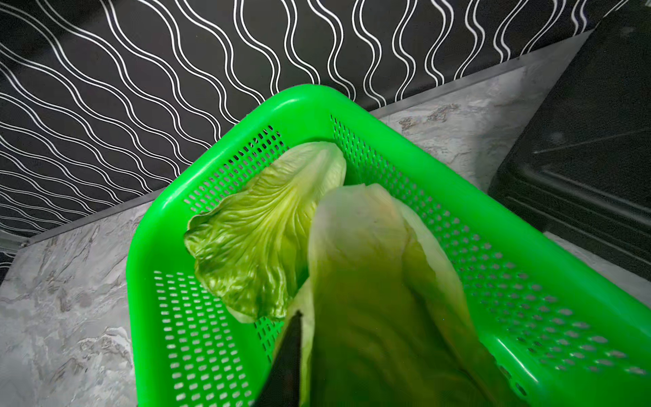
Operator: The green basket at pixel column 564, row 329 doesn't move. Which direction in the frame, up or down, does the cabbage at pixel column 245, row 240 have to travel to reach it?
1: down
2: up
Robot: 1
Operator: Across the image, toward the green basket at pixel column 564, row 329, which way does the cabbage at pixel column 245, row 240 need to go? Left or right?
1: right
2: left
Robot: 1
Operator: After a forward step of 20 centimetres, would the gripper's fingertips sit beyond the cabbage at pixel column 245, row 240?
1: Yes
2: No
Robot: 1
